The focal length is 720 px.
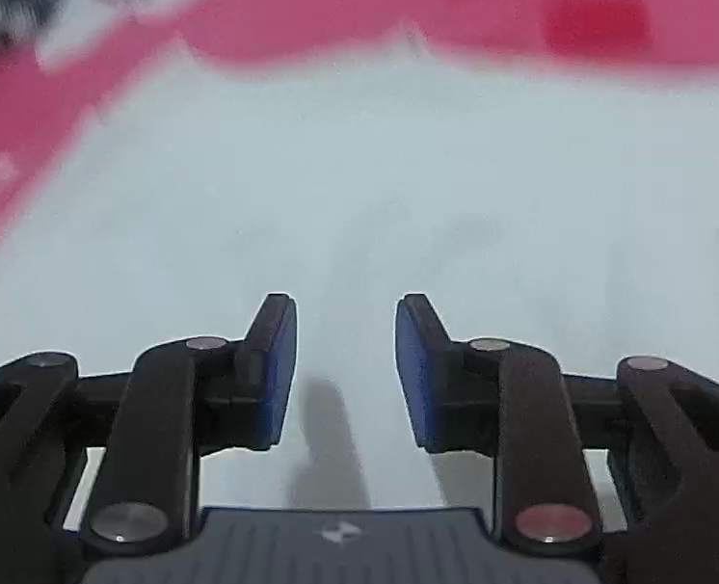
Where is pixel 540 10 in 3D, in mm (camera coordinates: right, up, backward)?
(75, 112, -270)

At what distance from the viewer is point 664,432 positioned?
74 millimetres

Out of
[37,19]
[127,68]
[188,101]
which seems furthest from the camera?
[37,19]

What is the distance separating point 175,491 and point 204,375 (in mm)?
31

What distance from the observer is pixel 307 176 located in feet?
0.798

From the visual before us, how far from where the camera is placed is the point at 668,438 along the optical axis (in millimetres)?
73

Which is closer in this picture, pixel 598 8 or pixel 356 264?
pixel 356 264

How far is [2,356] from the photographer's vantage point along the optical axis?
0.845 ft

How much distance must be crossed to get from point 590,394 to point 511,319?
9.0cm

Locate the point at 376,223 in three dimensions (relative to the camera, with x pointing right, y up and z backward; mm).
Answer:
(5, 21, -218)

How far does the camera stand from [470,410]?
0.096m

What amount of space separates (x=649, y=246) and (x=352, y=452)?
0.295 ft

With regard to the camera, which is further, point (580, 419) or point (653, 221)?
point (653, 221)

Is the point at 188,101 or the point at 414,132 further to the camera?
the point at 188,101

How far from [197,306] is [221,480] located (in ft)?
0.215

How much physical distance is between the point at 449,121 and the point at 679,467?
0.584 feet

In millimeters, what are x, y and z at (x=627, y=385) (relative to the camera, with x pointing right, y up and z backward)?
(33, -13, -86)

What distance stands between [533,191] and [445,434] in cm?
11.8

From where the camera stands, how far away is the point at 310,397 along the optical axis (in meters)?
0.193

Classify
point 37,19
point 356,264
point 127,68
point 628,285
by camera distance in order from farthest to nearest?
point 37,19
point 127,68
point 356,264
point 628,285

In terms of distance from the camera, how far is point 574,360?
0.546 ft

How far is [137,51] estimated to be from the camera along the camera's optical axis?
0.400 metres

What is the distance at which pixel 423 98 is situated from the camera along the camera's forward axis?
23.8 centimetres
